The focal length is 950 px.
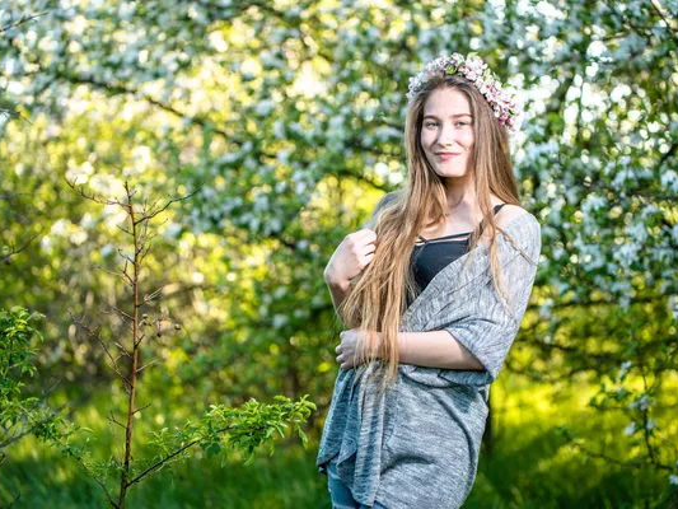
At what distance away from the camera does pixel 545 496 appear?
430cm

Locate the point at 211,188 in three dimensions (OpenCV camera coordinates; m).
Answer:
(-0.63, -0.32, 4.69)

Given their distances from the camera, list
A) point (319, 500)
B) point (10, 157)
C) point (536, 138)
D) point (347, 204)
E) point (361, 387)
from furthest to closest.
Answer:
point (10, 157) > point (347, 204) > point (319, 500) > point (536, 138) > point (361, 387)

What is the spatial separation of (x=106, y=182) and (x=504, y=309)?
387cm

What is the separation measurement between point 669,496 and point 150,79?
10.6ft

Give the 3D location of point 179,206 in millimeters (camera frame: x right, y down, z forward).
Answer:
(-788, -236, 4702)

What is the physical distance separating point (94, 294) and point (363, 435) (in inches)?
172

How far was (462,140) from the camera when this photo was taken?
2.51 meters

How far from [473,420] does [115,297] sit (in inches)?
176

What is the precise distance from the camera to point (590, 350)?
4769 millimetres

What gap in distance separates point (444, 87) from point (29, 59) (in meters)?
3.38

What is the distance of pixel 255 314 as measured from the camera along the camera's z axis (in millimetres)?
4971

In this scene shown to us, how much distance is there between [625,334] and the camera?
12.3ft

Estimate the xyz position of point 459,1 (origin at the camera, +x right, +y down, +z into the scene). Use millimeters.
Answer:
(535, -1119, 4189)

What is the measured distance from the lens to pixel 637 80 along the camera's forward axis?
4.02 metres

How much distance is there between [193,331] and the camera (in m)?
5.77

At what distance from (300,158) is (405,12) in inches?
34.0

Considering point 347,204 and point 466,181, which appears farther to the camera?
point 347,204

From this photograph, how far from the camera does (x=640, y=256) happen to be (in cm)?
348

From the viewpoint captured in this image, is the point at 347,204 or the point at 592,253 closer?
the point at 592,253

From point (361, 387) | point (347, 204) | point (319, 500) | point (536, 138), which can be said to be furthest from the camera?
point (347, 204)

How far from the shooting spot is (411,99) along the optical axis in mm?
2668

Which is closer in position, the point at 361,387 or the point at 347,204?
the point at 361,387
